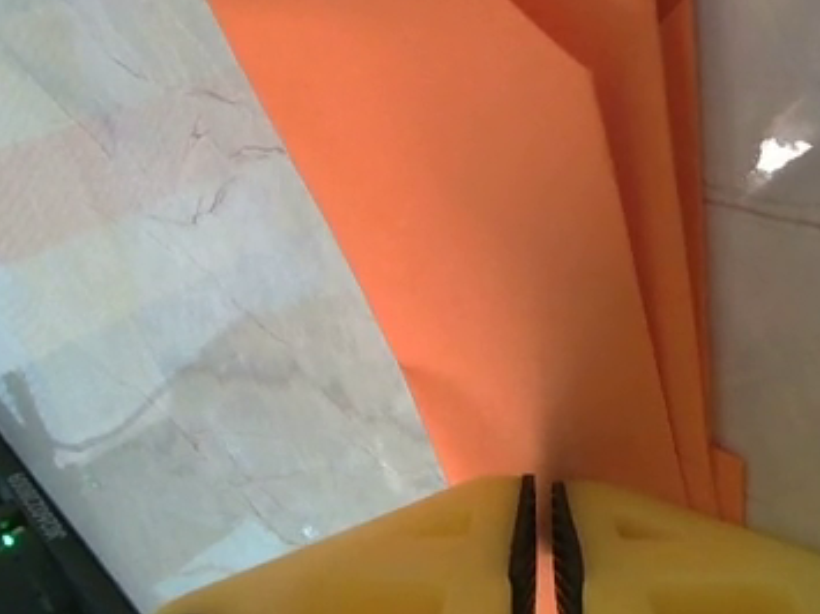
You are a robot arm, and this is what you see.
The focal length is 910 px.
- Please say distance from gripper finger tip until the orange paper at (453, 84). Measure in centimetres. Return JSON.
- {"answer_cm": 4.7}
